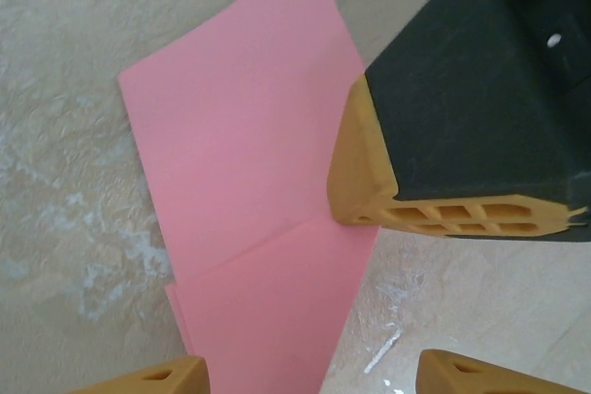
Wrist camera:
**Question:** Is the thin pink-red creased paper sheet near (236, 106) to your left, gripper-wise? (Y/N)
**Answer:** Y

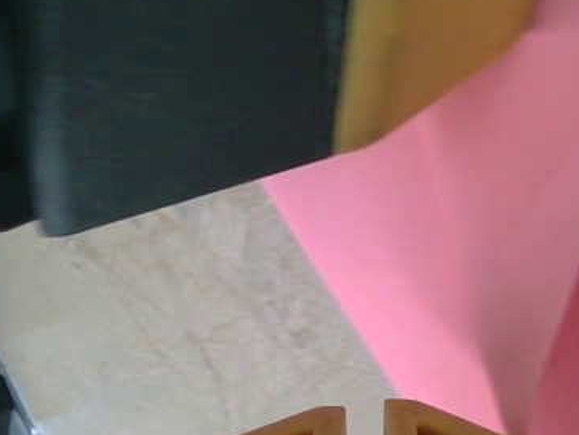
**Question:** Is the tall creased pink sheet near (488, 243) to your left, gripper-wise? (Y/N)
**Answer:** N

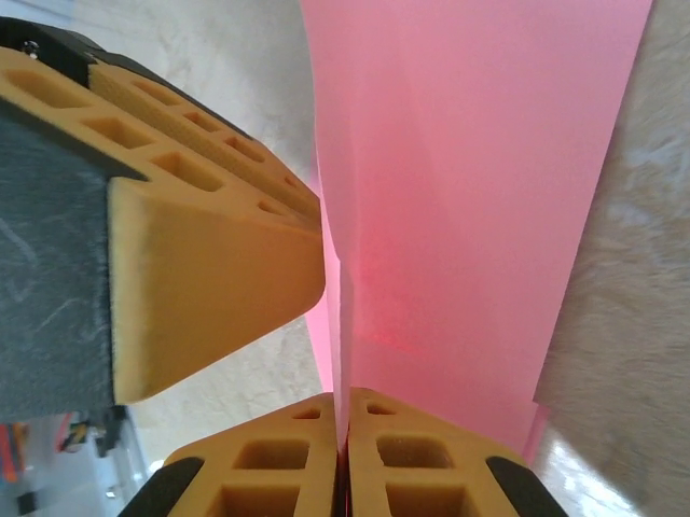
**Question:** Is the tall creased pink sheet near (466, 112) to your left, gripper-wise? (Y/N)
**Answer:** N

